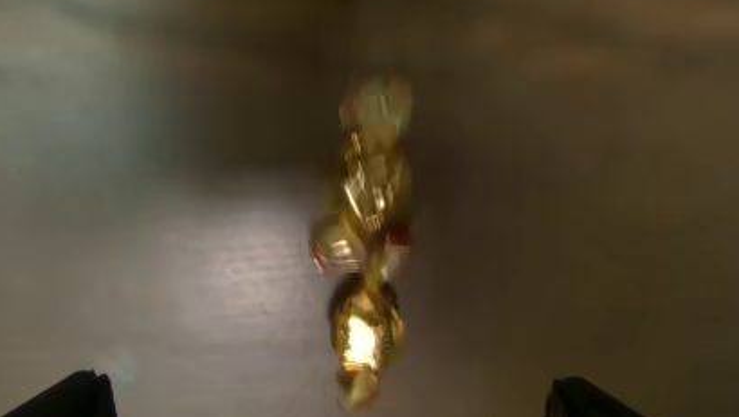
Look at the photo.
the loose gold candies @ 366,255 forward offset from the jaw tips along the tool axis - 7 centimeters
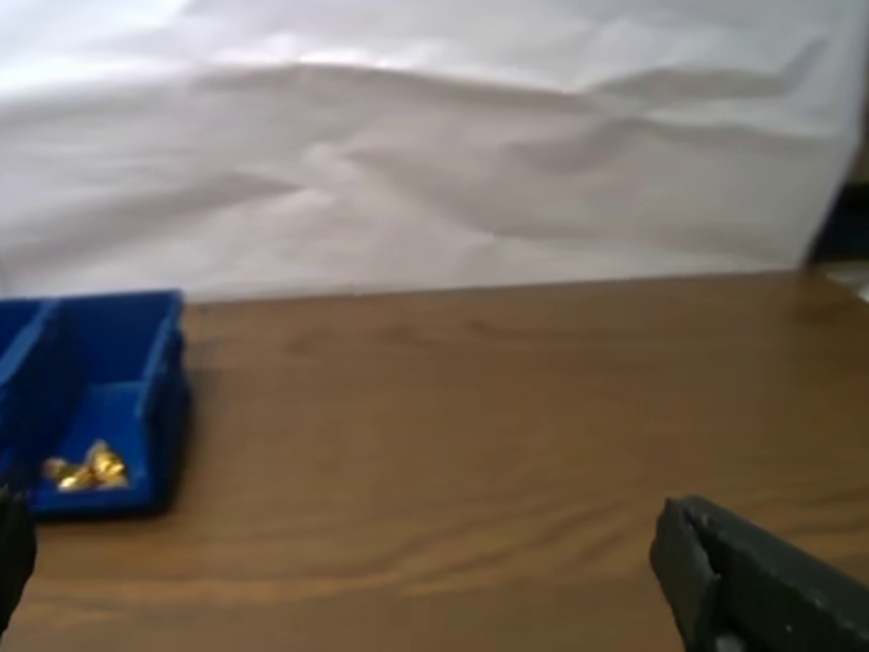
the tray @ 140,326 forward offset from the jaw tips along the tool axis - 37 centimeters
